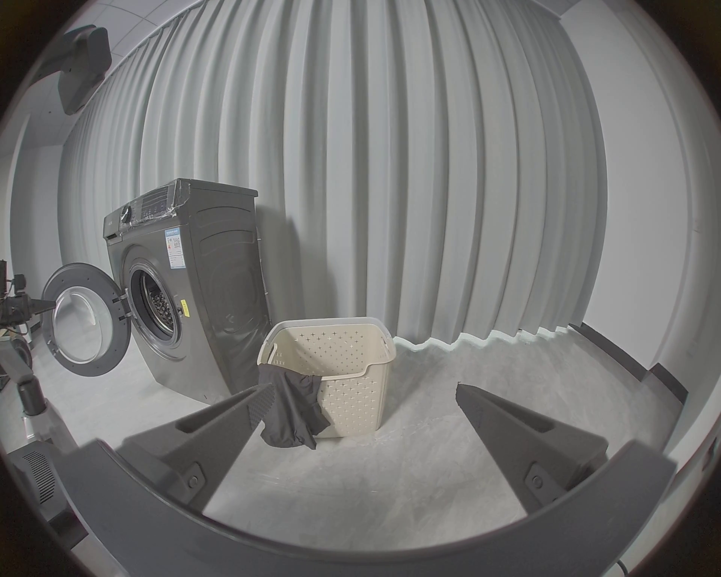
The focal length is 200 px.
The spot at pixel (228, 237) — depth?
Answer: 22.6 inches
How far off is the basket near (330, 364) from whoever took this picture?
Answer: 29.2 inches
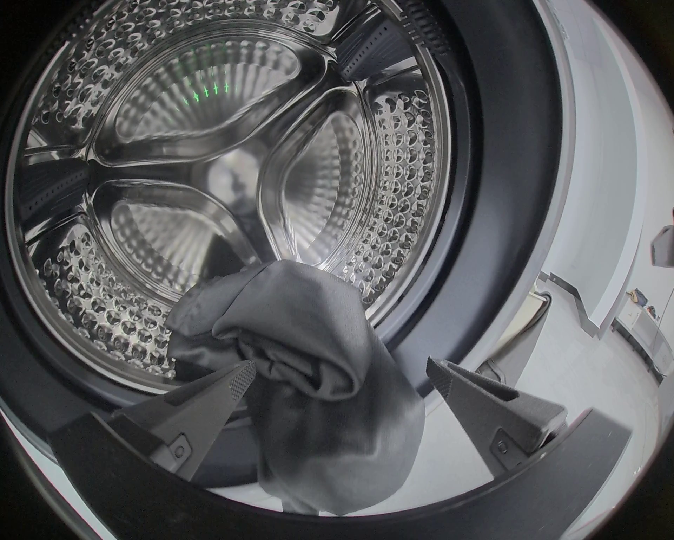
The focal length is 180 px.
The steel drum near (211, 141) — depth?
Answer: 6.9 inches
How far off is the spot at pixel (248, 110) from whoever took this picture?
Answer: 7.1 inches
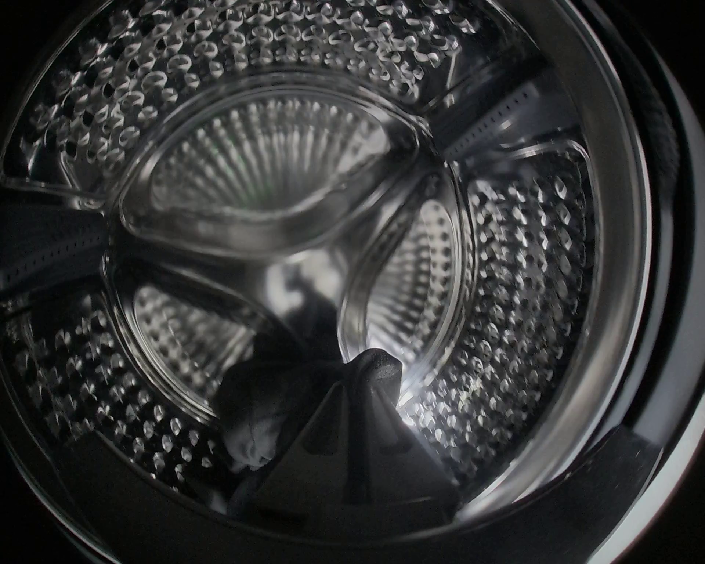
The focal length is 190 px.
The spot at pixel (353, 150) — depth?
Answer: 7.6 inches
How far off is the spot at pixel (481, 156) from whoever took this picture?
Answer: 6.7 inches
